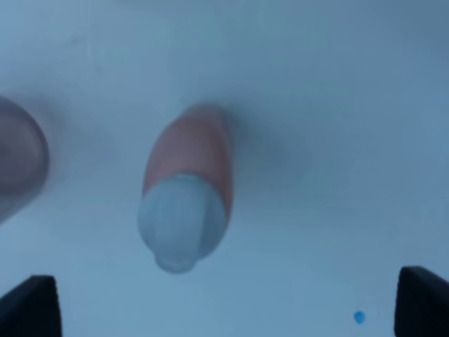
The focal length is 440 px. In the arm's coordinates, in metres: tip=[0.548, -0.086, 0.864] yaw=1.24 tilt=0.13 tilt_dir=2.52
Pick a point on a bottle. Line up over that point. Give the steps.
Bottle: at (185, 210)
Where the gripper would land: (209, 171)
Error right in the picture ~ -0.011 m
Error up in the picture ~ 0.016 m (as if seen from straight overhead; perspective puts the point's pixel below the landing spot)
Picture right, in the arm's axes = (cos(yaw), sin(yaw)) = (cos(1.24), sin(1.24)) = (0.325, 0.946)
Picture up, in the arm's axes = (-sin(yaw), cos(yaw)) = (-0.946, 0.325)
Move = error right * picture right + error up * picture up = -0.011 * (0.325, 0.946) + 0.016 * (-0.946, 0.325) = (-0.019, -0.005) m
New position = tip + move = (0.548, -0.086) + (-0.019, -0.005) = (0.529, -0.091) m
Length of the move = sqrt((-0.019)**2 + (-0.005)**2) = 0.01965 m
Lined up before the move (within 0.02 m)? 0.01965 < 0.02, so yes
